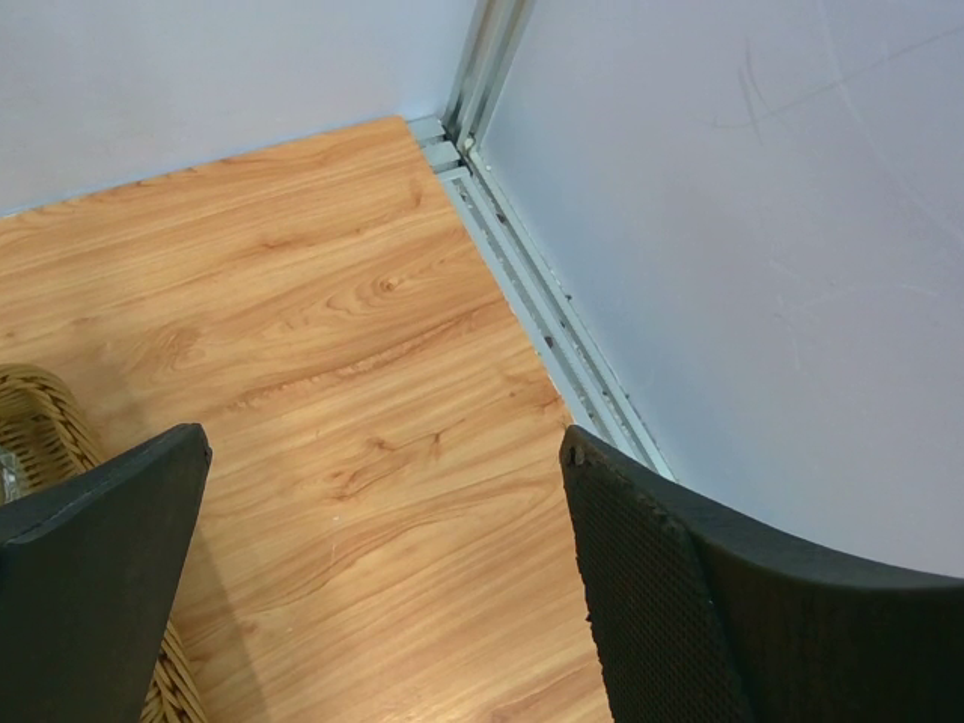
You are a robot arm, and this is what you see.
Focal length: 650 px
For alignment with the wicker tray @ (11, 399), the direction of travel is left.
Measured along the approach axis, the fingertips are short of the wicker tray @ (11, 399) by 6 in.
